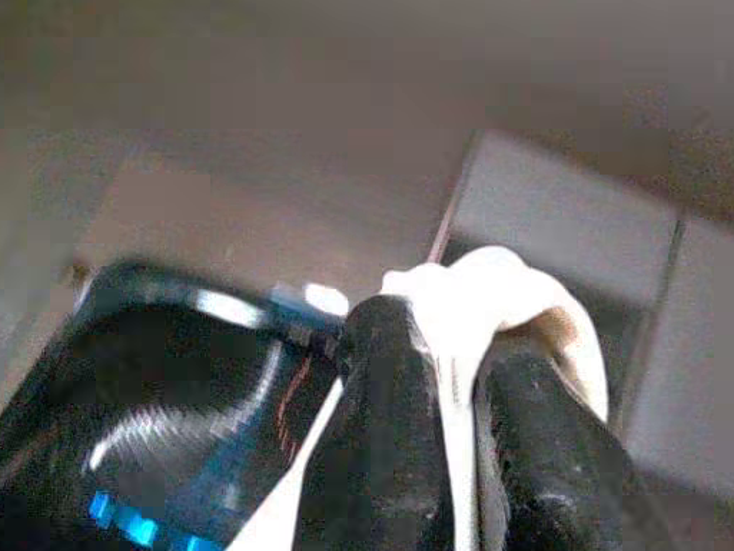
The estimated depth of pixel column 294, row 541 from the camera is 6 centimetres.
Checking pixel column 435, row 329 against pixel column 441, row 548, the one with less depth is pixel column 441, row 548.
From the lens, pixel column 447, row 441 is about 7 centimetres away.
